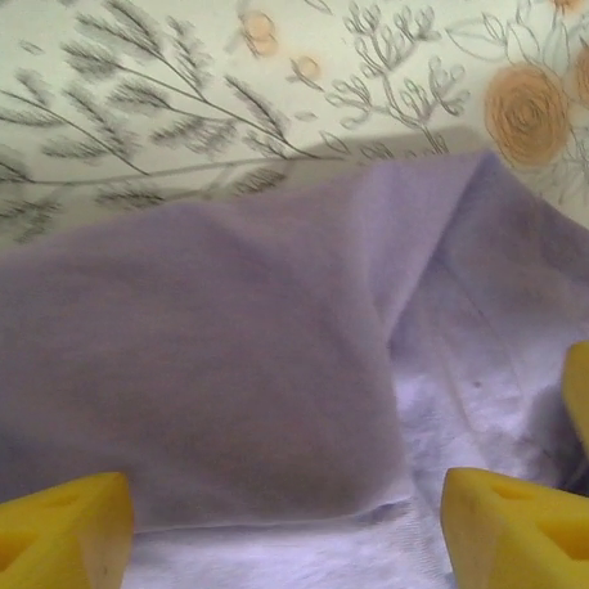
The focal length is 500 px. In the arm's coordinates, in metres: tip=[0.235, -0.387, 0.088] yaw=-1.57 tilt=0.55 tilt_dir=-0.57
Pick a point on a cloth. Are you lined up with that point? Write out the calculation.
Cloth: pixel (286, 359)
Going straight down, the gripper lands at: (247, 450)
Offset right in the picture ≈ 0.011 m
Offset up in the picture ≈ 0.022 m
Picture right, in the arm's axes = (cos(yaw), sin(yaw)) = (cos(-1.57), sin(-1.57)) = (0.001, -1.000)
Picture up, in the arm's axes = (-sin(yaw), cos(yaw)) = (1.000, 0.001)
Move = offset right * picture right + offset up * picture up = 0.011 * (0.001, -1.000) + 0.022 * (1.000, 0.001) = (0.022, -0.011) m
Target = tip + move = (0.235, -0.387) + (0.022, -0.011) = (0.257, -0.398) m
Length of the move = sqrt(0.022^2 + (-0.011)^2) = 0.025 m
Lined up (within 0.02 m)? 0.025 >= 0.02, so no
